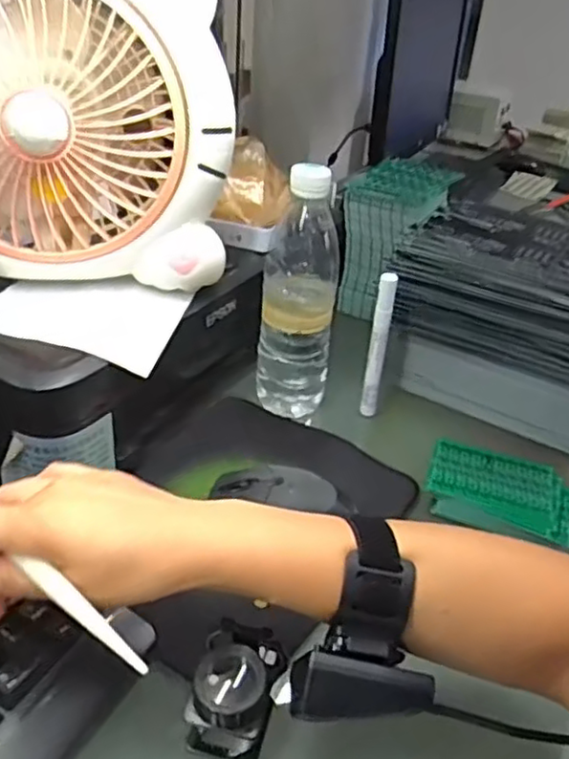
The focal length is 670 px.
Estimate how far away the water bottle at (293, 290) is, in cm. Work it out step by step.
Edges: (313, 163), (285, 418)
Physical size across the line of sight ≈ 23.1 cm
Size in the image = √((313 - 285)² + (418 - 163)²) = 257 px
Distance = focal length · physical size / size in the image = 670 · 23.1 / 257 = 60.2 cm
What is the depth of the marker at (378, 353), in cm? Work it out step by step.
Edges: (390, 271), (367, 417)
Physical size across the line of sight ≈ 13.5 cm
Size in the image = √((390 - 367)² + (417 - 271)²) = 148 px
Distance = focal length · physical size / size in the image = 670 · 13.5 / 148 = 61.1 cm
